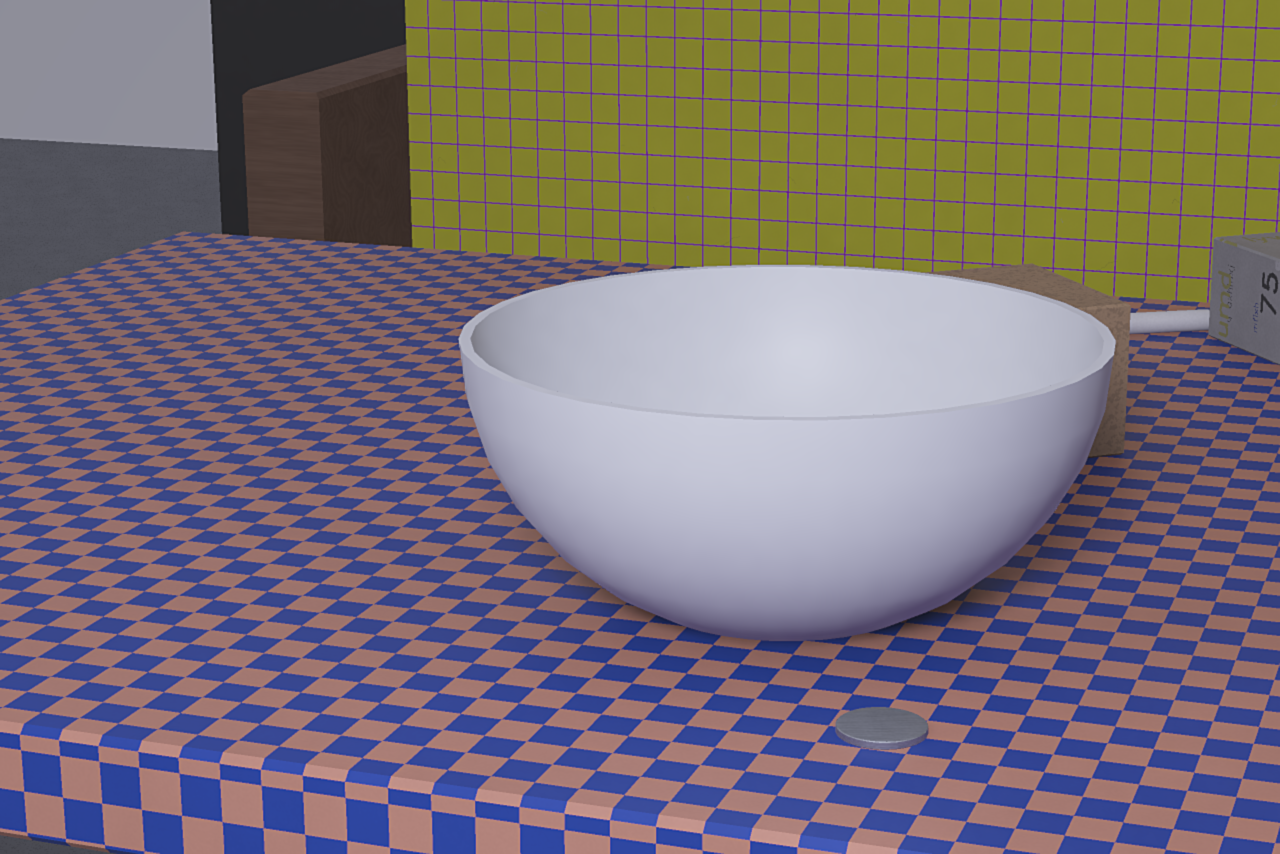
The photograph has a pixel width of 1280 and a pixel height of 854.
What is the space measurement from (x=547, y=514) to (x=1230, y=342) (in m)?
0.40

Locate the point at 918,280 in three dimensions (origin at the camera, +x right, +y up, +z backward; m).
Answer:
(0.080, 0.042, -0.740)

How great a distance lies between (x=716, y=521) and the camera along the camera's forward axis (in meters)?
0.60

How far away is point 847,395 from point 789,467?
157mm

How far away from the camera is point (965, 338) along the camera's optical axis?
28.85 inches

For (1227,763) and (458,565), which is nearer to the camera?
(1227,763)

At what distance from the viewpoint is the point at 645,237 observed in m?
1.40

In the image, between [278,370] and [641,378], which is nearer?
[641,378]

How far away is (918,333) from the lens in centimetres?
74.2

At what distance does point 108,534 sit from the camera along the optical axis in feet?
2.44

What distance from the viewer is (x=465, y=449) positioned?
827mm

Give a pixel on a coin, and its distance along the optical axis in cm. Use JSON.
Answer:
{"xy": [881, 728], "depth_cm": 59.5}

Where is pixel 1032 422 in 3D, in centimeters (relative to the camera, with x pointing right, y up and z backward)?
(9.4, 0.1, -61.3)

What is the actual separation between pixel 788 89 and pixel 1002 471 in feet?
2.48

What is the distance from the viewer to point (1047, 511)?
645 mm

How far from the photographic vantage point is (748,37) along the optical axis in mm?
1346

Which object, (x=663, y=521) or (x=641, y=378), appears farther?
(x=641, y=378)

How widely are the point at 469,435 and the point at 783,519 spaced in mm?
258
